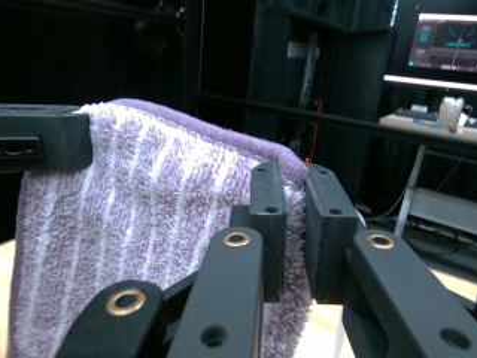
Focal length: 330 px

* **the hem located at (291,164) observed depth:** 11.3 centimeters.
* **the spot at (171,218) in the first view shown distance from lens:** 12.2 centimeters.
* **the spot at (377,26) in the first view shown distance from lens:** 188.2 centimeters.
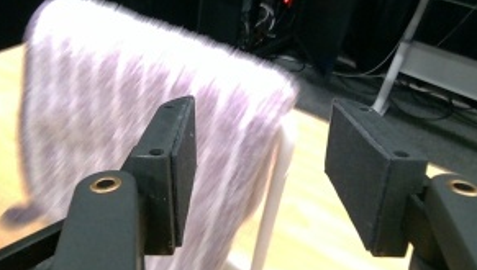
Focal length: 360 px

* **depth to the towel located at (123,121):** 17.5 centimeters.
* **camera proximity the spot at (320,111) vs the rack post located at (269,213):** The rack post located at (269,213).
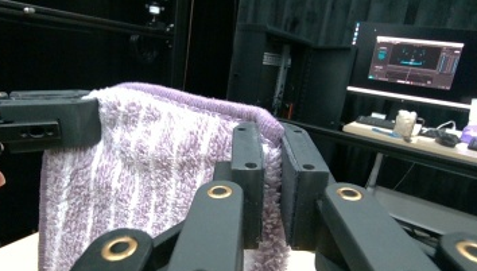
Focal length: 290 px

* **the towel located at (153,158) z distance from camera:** 12.8 centimeters.
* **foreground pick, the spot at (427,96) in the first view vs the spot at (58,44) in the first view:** The spot at (58,44) in the first view.
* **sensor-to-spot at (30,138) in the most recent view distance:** 13.8 centimeters.
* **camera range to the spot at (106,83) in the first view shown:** 133.4 centimeters.
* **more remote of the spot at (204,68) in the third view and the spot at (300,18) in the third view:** The spot at (300,18) in the third view.
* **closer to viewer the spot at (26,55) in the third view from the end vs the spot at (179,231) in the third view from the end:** The spot at (179,231) in the third view from the end.
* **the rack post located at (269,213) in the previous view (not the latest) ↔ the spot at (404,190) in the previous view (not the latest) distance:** 11.0 centimeters.
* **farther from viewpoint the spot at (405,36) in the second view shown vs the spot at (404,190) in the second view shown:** The spot at (405,36) in the second view shown.
